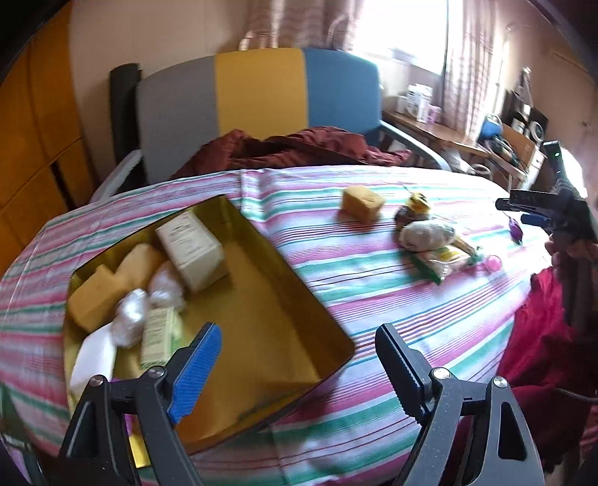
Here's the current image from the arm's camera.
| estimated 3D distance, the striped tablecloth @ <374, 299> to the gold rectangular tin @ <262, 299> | 0.129 m |
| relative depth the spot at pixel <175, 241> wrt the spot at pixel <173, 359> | 0.168 m |
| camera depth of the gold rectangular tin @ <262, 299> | 0.254 m |
